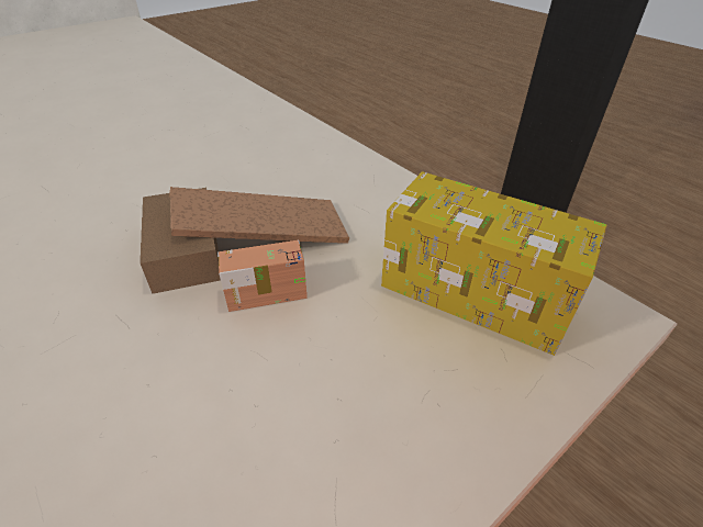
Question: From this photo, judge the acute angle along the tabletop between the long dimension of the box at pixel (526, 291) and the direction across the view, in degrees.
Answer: 30

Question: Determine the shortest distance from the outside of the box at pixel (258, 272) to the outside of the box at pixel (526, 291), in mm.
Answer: 82

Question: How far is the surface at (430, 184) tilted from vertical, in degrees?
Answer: 90

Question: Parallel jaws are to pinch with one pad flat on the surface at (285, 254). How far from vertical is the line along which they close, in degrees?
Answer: 0

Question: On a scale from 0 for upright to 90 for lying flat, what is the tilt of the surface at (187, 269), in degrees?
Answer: 0

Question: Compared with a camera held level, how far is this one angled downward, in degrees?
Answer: 42

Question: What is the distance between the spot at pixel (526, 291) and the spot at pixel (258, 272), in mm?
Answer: 250

